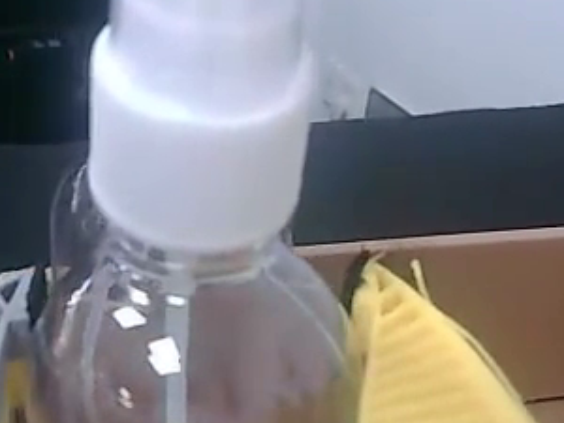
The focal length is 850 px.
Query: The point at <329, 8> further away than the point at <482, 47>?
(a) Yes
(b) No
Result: a
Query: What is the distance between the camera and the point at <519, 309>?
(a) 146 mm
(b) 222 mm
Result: b
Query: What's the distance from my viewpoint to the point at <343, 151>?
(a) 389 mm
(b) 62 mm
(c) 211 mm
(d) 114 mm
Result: a
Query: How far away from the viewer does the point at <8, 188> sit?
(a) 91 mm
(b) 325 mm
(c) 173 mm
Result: b
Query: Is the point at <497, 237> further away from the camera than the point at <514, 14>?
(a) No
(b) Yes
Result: a
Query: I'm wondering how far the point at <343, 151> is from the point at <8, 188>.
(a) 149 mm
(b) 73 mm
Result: a
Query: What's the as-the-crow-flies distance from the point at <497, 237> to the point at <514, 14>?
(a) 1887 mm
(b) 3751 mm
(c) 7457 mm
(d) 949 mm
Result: d
